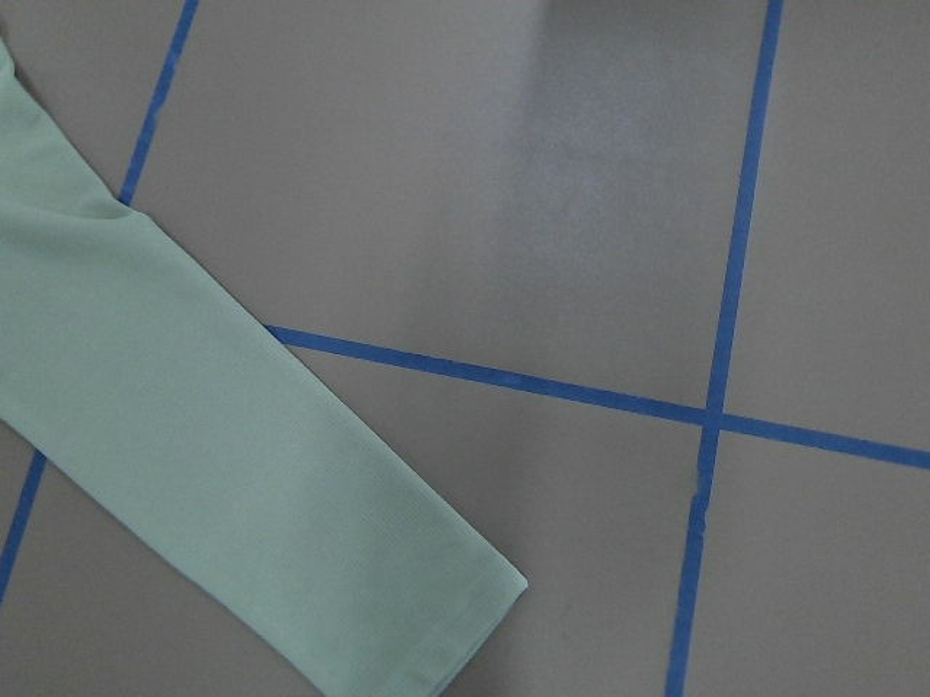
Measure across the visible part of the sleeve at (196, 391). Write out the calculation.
Real size ≈ 14.7 cm
Edge pixels: (90, 495), (262, 327)
Size in pixels = √((262 - 90)² + (495 - 327)²) = 240 px
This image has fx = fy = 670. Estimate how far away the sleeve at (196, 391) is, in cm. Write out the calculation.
Distance from the camera = focal length × real size / size in pixels = 670 × 14.7 / 240 = 41.0 cm
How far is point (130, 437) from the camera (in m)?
0.420
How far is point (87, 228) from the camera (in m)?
0.451
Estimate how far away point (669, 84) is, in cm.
44.0
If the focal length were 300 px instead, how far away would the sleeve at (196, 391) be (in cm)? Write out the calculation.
Distance from the camera = focal length × real size / size in pixels = 300 × 14.7 / 240 = 18.4 cm
